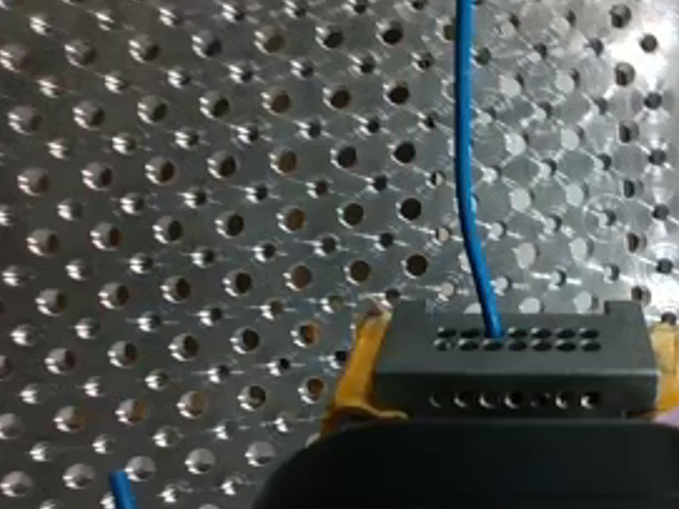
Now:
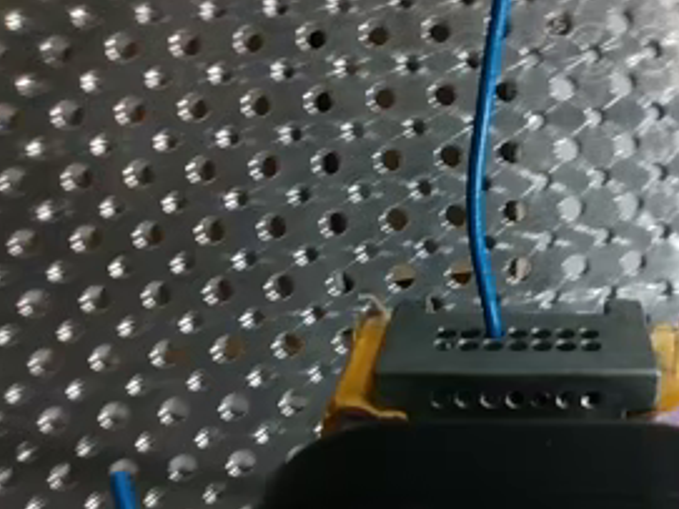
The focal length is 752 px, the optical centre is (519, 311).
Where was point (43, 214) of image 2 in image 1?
out of view
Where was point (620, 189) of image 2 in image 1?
[512, 231]
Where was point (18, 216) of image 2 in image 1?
out of view
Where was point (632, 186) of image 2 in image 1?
[524, 228]
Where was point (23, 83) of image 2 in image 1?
out of view
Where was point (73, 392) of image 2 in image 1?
out of view
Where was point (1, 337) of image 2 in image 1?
out of view
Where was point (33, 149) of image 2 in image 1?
out of view
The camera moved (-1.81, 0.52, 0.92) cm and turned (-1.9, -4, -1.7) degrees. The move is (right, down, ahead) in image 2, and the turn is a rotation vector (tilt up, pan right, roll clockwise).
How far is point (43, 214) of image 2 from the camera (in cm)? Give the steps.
Same point in image 1: out of view, so can't triangulate
Depth ≈ 25.7 cm
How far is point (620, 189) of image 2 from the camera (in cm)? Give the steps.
Same point in image 1: (512, 231)
Lens distortion: small
With the camera's turn undone = (512, 231) rotated by (1.9, 4, 1.7) degrees = (567, 206)
Parallax in x = 567 - 620 = -53 px
Pixels from centre = 567 - 519 = 48 px
Depth = (focal length * move right - pixels from centre * move ahead) / parallax = (752 * (-1.81) - 48 * 0.92) / (-53) = (-1361.12 - 44.16) / (-53) = -1405.28 / (-53) = 26.5 cm
